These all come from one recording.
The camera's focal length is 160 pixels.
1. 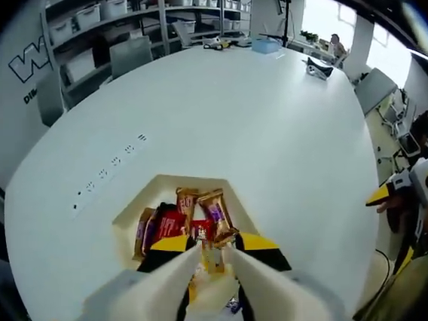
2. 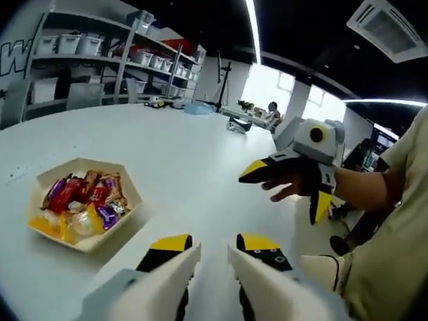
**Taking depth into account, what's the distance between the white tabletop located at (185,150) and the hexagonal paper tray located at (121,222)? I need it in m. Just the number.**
0.360

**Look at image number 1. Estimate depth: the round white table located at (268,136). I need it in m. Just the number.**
0.345

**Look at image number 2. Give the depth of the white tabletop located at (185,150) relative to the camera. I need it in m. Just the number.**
0.508

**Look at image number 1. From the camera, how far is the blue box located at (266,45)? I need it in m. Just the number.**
0.846

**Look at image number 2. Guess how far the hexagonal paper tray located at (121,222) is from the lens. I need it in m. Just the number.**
0.165

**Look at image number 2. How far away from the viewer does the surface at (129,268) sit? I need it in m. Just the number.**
0.136

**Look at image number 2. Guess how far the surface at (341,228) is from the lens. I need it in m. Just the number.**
1.554

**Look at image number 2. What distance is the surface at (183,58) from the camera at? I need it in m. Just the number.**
3.361

